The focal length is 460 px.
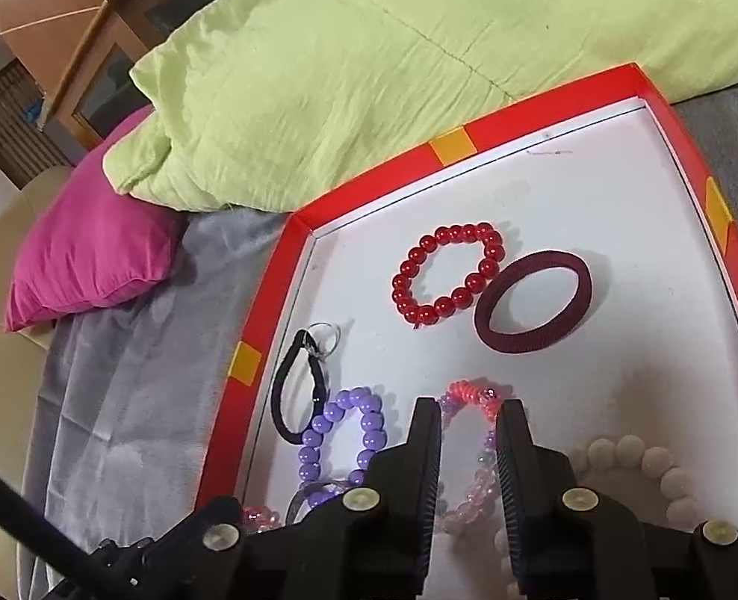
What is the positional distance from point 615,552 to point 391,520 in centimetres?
4.1

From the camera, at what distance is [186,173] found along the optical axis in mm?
422

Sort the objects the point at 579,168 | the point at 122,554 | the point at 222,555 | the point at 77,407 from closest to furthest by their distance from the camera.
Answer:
the point at 222,555
the point at 122,554
the point at 579,168
the point at 77,407

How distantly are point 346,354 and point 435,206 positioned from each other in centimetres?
10.6

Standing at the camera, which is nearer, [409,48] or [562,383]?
[562,383]

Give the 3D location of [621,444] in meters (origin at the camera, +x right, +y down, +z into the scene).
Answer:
(0.077, 0.047, 0.124)

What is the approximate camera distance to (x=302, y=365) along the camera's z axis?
276 millimetres

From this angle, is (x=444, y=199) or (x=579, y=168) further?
(x=444, y=199)

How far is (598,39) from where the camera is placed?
20.9 cm

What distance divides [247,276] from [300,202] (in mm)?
104

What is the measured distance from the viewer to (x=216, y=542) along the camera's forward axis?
7.3 centimetres

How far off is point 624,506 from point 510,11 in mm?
270

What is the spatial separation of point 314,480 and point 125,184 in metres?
0.44

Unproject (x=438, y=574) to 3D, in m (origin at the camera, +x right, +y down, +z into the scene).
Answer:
(0.021, 0.100, 0.145)

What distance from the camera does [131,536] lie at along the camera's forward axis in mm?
311

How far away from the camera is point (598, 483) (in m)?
0.12

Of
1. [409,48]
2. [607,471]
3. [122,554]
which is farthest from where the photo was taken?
[409,48]

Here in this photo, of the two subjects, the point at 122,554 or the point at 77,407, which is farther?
the point at 77,407

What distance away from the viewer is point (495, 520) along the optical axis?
0.14 meters

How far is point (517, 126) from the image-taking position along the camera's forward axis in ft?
0.82

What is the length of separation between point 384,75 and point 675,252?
221 mm

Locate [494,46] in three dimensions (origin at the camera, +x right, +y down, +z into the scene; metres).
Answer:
(0.071, -0.157, 0.245)

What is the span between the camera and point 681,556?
0.186 ft
